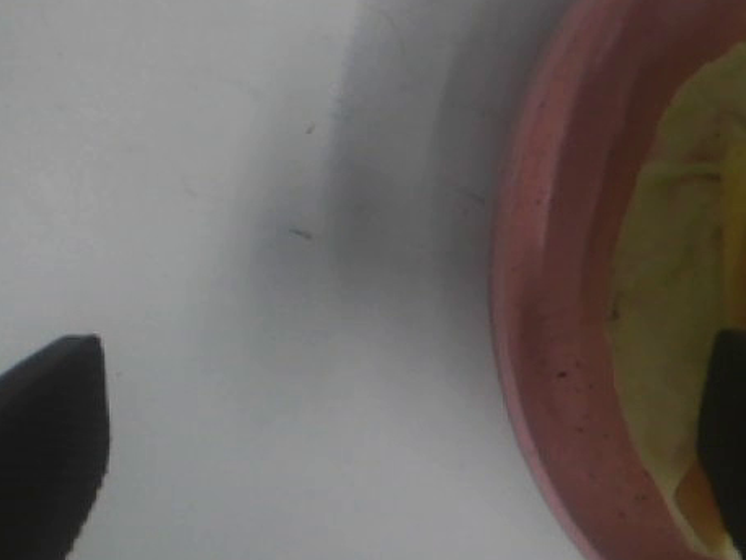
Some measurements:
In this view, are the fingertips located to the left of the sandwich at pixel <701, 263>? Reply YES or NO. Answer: YES
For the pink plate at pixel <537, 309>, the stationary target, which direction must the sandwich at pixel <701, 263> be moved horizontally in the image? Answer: left
